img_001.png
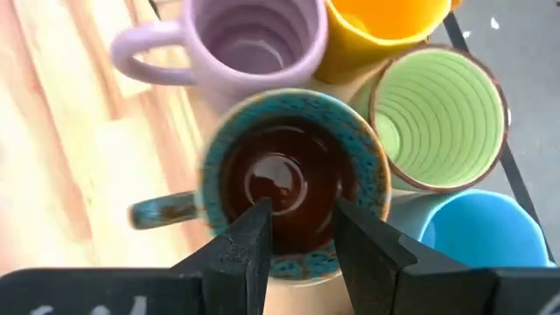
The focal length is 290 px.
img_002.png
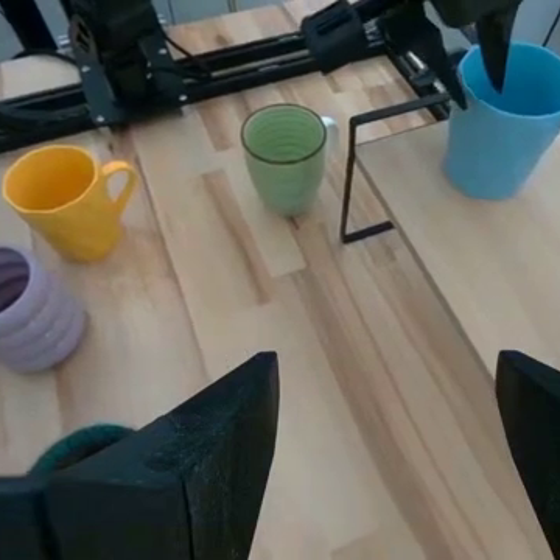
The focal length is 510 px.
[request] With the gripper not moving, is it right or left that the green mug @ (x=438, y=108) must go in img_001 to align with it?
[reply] Left
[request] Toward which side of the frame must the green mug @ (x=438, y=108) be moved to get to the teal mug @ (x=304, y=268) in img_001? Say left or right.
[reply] Left
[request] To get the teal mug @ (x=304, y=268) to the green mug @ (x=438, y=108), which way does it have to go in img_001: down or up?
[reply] Up
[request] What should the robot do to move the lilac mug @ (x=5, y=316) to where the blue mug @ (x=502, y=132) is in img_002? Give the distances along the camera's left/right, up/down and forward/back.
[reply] 38.9 cm to the right, 13.5 cm up and 4.3 cm back
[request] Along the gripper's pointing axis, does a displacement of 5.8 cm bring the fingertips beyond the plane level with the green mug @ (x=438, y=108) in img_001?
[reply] No
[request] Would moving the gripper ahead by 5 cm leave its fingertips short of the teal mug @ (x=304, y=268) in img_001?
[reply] No
